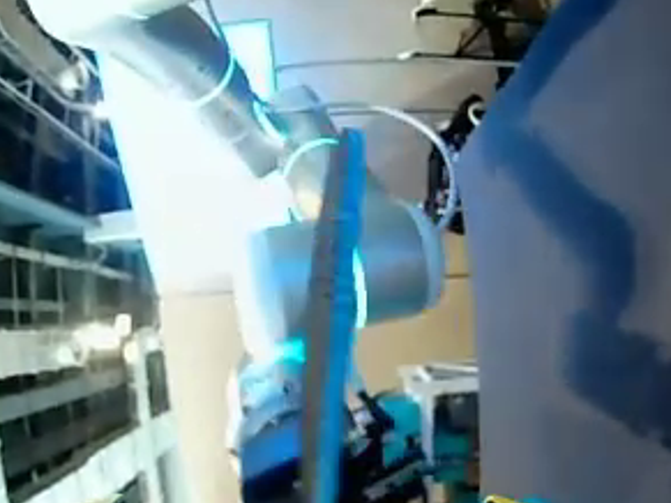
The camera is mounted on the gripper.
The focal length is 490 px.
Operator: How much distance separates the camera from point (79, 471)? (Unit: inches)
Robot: approximately 182.2 in
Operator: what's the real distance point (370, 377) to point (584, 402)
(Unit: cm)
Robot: approximately 189.0 cm
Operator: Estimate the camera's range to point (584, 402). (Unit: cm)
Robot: approximately 52.4 cm
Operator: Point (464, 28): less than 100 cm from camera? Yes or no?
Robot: no
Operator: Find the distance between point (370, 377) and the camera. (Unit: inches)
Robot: approximately 92.8 in
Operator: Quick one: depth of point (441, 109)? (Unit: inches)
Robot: approximately 89.4 in
